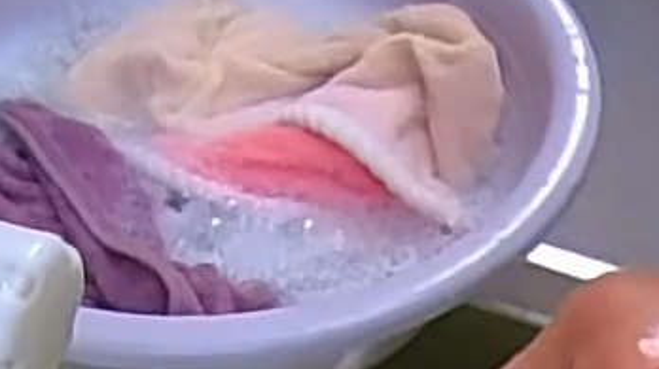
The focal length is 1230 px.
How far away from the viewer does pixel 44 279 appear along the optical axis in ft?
0.790

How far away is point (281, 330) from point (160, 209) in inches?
5.20

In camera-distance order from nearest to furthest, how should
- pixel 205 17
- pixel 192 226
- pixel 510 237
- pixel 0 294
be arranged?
pixel 0 294 < pixel 510 237 < pixel 192 226 < pixel 205 17

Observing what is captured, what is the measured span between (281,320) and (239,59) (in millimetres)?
199

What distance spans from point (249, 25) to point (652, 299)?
0.390 meters

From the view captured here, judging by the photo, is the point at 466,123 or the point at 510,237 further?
the point at 466,123

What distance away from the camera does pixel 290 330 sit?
16.74 inches

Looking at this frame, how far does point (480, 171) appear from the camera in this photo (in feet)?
1.818

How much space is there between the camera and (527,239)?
460mm

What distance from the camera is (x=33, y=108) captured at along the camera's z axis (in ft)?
1.854

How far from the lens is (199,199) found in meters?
0.541

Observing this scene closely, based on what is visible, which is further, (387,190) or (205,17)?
(205,17)

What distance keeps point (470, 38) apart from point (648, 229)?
1.276 meters

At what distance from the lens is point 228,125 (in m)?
0.569

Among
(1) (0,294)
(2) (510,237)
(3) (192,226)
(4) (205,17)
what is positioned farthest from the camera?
(4) (205,17)

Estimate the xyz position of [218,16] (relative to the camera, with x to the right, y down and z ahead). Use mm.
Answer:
(-58, -88, 636)

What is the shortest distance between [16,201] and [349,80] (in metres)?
0.161

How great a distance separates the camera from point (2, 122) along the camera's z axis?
553mm

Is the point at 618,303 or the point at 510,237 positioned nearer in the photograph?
the point at 618,303

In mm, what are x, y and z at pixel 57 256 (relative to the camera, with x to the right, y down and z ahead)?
(-55, 15, 248)

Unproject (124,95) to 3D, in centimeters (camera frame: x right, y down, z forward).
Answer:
(-9.7, -4.2, 57.6)

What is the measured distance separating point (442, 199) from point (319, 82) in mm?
88

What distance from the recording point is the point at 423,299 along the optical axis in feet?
1.428
